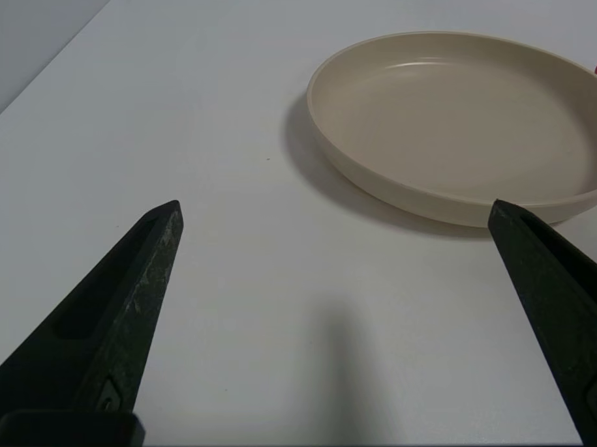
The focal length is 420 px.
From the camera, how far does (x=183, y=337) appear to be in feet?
0.65

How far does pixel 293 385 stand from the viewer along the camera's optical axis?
181 mm

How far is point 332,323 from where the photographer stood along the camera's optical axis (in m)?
0.20

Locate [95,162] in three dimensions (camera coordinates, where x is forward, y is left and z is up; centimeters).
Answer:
(28.5, 13.8, 4.2)

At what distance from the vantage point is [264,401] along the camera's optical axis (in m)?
0.18

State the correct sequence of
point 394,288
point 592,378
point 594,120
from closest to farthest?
point 592,378
point 394,288
point 594,120

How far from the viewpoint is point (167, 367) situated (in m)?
0.19

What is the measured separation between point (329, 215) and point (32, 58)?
309 millimetres

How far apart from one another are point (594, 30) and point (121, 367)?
0.54m

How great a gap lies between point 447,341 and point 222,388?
4.04 inches

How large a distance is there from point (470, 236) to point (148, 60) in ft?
1.07

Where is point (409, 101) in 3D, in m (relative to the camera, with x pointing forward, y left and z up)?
(0.324, -0.086, 0.094)

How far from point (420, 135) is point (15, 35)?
0.33 metres

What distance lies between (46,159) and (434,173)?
26.2 cm

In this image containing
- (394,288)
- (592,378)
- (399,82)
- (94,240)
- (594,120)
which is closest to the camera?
(592,378)

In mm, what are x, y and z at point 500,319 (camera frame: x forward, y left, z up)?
(200, -96, -46)

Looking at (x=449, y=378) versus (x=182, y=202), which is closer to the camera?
(x=449, y=378)

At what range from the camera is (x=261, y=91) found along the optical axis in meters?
0.35

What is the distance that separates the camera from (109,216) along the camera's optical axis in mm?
250

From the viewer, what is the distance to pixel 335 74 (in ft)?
1.04

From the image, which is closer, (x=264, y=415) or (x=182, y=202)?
(x=264, y=415)

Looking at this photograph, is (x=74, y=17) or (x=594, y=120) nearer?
(x=594, y=120)

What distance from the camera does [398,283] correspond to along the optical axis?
216 mm
